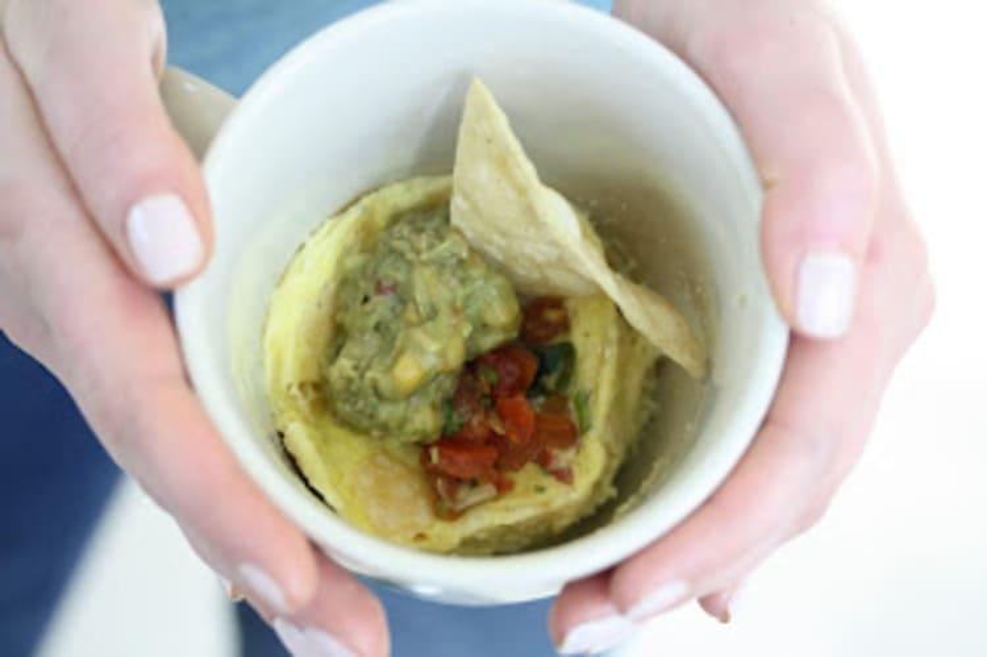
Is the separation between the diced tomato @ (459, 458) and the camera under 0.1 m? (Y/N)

N

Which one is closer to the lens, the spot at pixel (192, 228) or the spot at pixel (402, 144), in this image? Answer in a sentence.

Comparing the spot at pixel (192, 228) and the spot at pixel (402, 144), the smaller distance from the camera belongs to the spot at pixel (192, 228).

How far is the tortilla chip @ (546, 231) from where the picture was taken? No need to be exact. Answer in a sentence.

In this image, the depth of the tortilla chip @ (546, 231) is roughly 0.23 m.

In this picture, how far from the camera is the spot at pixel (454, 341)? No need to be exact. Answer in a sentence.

The spot at pixel (454, 341) lies at roughly 0.24 m from the camera.

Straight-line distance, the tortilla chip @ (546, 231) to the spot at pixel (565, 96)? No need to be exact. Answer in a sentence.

The estimated distance from the spot at pixel (565, 96) to the tortilla chip @ (546, 231) is 0.02 m.

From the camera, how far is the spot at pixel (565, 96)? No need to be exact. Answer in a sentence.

The distance between the camera and the spot at pixel (565, 96) comes out to 0.24 m.

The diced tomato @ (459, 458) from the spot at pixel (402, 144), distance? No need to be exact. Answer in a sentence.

Going straight from the diced tomato @ (459, 458) to the spot at pixel (402, 144) covers 0.05 m.

